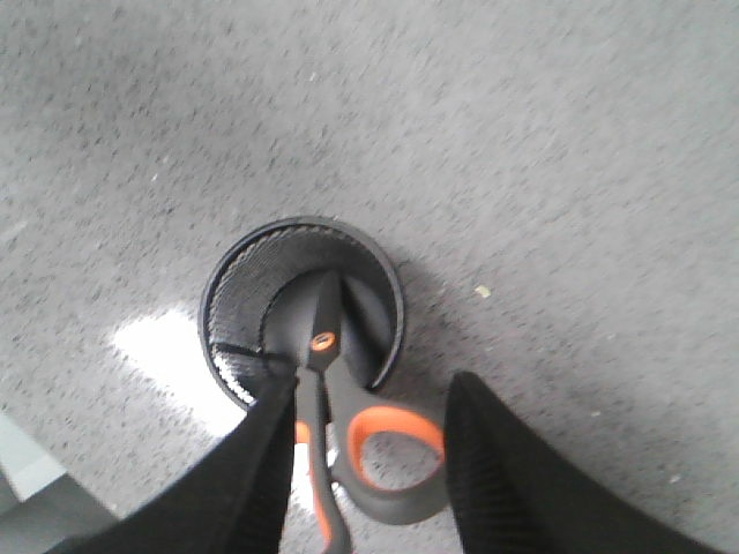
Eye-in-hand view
(1) Judge whether the point at (35, 200) lies more than 0.2 m away from the camera.
Solution: yes
(2) What's the z-distance of the point at (71, 166) from the camera?
Solution: 0.361 m
(3) In this picture, how far from the camera is the point at (619, 433)?
Solution: 0.315 m
